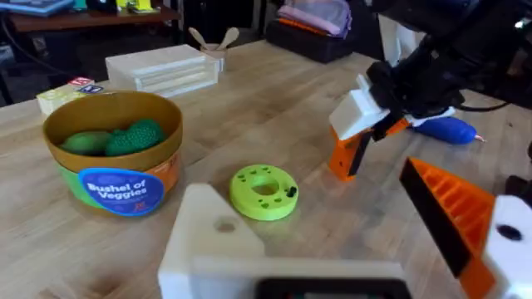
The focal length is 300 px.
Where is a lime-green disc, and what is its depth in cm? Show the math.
Location: (263, 188)
Opposite edges: (230, 187), (297, 198)
Span in the image = √((297 − 230)² + (198 − 187)²) = 68 px
Physical span ≈ 8.5 cm
Distance from the camera = focal length × physical span ÷ span in the image = 300 × 8.5 ÷ 68 = 37.5 cm
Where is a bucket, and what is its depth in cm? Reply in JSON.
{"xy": [122, 185], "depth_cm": 30.2}
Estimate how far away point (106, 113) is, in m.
0.387
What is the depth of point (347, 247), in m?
0.352
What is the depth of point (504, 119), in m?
0.701
